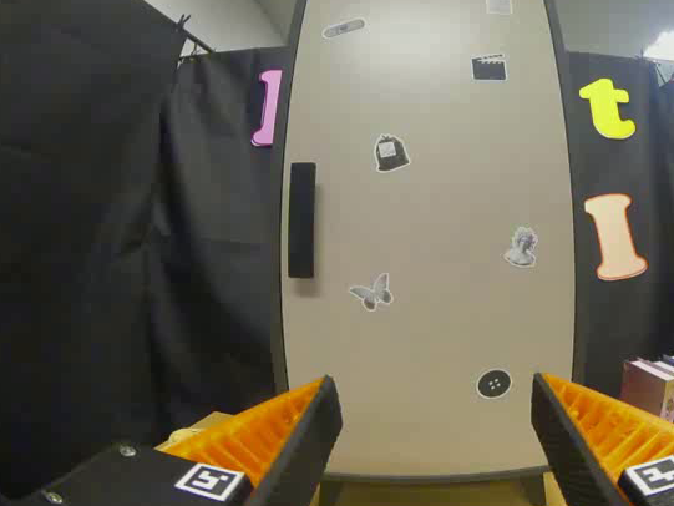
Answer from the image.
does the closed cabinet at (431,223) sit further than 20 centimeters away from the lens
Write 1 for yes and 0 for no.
1
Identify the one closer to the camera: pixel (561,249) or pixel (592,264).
pixel (561,249)
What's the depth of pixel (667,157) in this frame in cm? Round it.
97 centimeters
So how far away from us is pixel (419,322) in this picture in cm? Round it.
43 centimeters
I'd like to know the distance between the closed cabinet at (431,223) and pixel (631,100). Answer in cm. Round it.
129 centimeters
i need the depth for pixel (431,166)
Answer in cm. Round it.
43 centimeters
